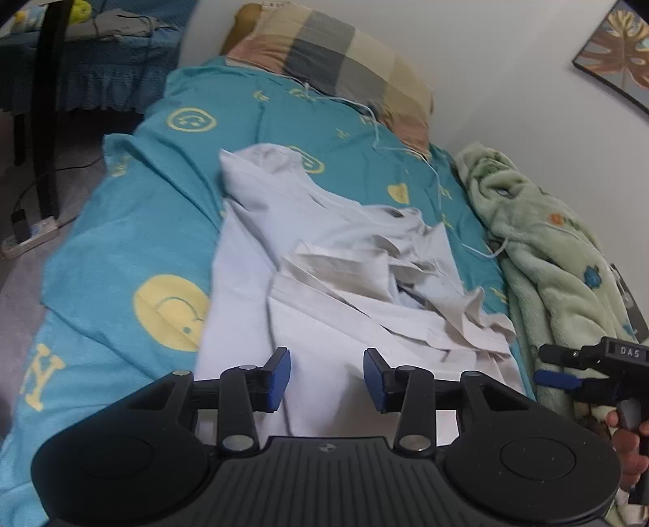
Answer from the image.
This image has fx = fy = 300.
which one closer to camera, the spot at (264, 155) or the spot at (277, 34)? spot at (264, 155)
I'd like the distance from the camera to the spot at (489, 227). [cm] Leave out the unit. 70.7
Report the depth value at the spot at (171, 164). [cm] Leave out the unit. 28.0
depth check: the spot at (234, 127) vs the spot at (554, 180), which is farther spot at (554, 180)
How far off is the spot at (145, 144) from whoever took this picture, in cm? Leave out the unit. 27.9
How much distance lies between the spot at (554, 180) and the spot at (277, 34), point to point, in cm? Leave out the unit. 104.0
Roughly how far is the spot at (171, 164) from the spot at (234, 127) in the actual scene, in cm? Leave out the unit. 15.3
